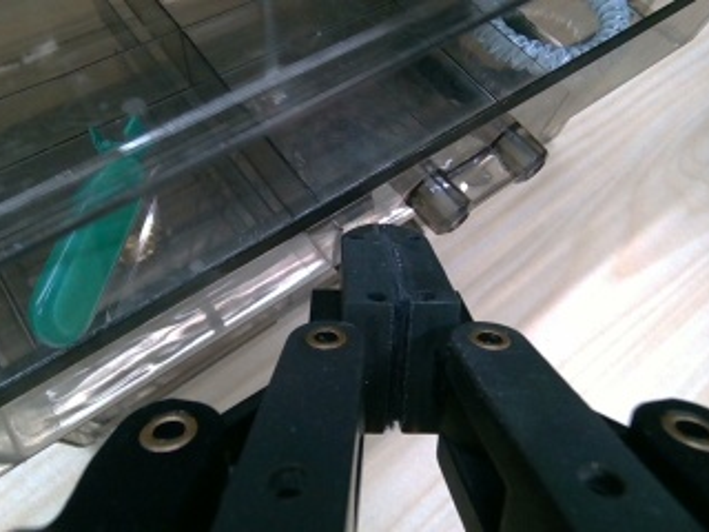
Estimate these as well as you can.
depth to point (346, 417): 60 mm
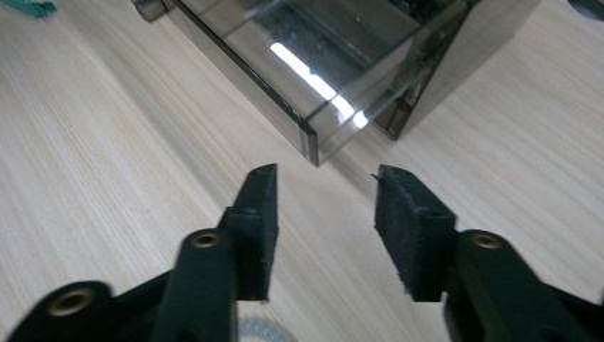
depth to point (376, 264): 174 mm
